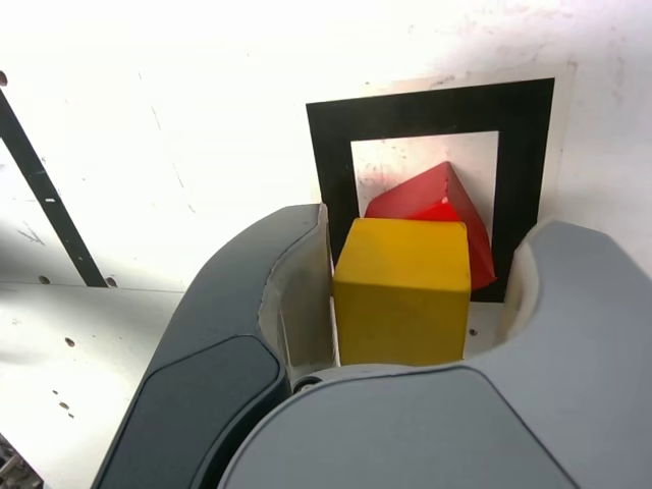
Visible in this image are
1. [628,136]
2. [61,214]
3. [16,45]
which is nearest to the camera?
[628,136]

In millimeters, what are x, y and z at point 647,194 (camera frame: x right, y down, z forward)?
(129, -20, 156)

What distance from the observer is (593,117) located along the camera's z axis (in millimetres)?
147

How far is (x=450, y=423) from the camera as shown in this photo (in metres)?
0.054

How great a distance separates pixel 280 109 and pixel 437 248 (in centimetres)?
9.9

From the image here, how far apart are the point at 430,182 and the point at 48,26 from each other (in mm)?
192

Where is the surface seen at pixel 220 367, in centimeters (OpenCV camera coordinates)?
(-1.8, 2.1, 6.9)

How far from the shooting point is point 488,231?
0.182 m

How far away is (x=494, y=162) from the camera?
6.52 inches

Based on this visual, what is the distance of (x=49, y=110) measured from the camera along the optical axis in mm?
212

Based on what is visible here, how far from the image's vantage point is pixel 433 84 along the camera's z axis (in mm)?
156

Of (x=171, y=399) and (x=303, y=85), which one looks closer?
(x=171, y=399)

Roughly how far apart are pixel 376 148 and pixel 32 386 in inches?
16.85

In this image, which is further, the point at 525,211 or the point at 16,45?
the point at 16,45

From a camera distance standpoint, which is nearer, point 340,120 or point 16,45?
point 340,120

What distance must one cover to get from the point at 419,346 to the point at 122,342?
27.3 centimetres

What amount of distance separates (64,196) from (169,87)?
11.3cm

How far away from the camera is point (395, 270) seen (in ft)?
0.381

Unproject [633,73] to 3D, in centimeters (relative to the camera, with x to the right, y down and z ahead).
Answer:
(10.8, -6.0, 13.7)

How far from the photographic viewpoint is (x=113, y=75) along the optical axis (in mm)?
191

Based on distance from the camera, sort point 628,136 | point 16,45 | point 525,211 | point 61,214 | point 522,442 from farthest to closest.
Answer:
point 61,214 > point 16,45 > point 525,211 > point 628,136 > point 522,442

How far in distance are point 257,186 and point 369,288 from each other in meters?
0.109

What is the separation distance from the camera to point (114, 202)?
234 millimetres
